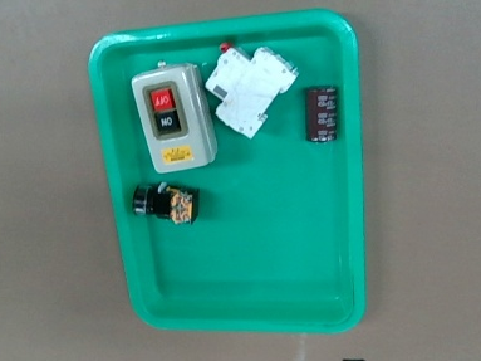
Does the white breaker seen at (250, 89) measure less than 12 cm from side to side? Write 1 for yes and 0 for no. 1
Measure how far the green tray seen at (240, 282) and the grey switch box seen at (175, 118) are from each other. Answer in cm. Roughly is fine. 21
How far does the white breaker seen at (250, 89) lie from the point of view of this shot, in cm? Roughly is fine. 45
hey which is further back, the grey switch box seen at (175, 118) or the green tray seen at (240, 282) green tray
